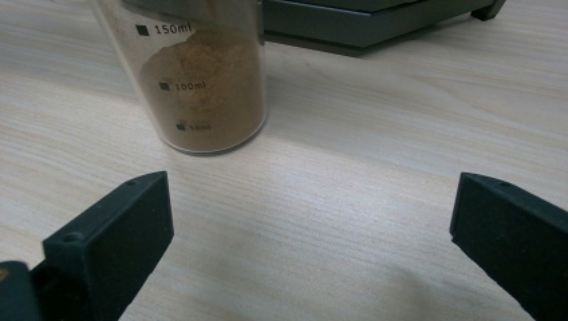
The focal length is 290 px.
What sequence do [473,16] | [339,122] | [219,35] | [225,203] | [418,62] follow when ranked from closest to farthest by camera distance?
[219,35], [225,203], [339,122], [418,62], [473,16]

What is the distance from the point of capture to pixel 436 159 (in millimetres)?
175

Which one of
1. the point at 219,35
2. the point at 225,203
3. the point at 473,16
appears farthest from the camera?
the point at 473,16

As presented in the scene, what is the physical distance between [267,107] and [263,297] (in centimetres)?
11.7

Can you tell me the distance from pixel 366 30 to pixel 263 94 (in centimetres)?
9.7

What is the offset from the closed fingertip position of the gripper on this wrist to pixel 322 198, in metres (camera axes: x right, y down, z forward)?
(0.012, 0.014, 0.047)

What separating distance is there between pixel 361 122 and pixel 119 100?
0.568 feet

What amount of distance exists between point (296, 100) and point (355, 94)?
0.04m

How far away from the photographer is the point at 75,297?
5.5 centimetres

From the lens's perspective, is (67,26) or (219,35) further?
(67,26)

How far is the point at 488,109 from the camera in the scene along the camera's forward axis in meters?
0.20

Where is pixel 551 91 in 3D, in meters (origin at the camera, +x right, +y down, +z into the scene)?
(0.194, -0.050, 0.210)

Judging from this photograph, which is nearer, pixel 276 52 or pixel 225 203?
pixel 225 203

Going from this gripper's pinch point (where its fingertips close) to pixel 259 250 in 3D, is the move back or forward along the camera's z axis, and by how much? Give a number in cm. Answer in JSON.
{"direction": "forward", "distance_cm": 3.0}

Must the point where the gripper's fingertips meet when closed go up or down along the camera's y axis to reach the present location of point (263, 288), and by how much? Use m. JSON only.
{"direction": "down", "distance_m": 0.052}

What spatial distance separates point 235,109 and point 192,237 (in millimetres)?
71

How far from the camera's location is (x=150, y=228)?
7.6 centimetres

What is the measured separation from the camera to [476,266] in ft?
0.45

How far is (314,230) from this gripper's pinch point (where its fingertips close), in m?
0.05

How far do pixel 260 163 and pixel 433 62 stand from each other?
0.17 meters

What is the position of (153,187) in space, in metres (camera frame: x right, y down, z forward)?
(-0.035, 0.007, 0.077)

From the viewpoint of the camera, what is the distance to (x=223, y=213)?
0.509 ft

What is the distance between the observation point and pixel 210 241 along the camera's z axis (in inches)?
5.74

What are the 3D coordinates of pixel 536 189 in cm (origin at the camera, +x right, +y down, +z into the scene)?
(14.1, 1.6, 16.1)

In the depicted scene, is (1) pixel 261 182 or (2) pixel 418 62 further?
(2) pixel 418 62

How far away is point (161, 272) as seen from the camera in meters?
0.14

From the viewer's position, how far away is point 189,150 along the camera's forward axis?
6.92 inches
